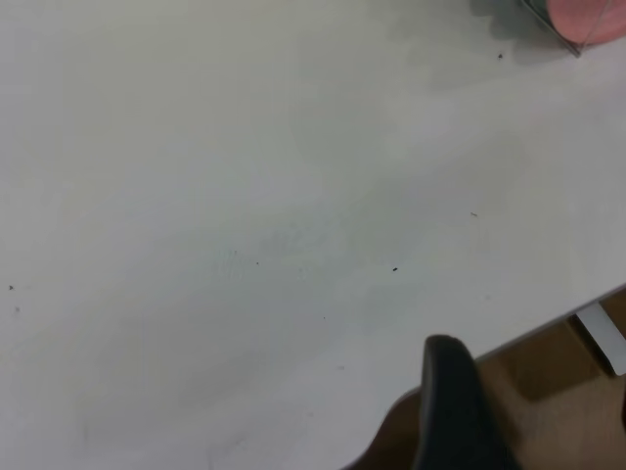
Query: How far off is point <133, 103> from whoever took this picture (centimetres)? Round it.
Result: 47 cm.
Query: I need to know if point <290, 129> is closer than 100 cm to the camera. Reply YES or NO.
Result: YES.
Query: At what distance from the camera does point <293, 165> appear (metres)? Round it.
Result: 0.44 m.
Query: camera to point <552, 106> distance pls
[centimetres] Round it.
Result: 48 cm.
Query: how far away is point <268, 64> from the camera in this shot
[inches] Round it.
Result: 19 in.
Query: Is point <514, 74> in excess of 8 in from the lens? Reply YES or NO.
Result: YES.
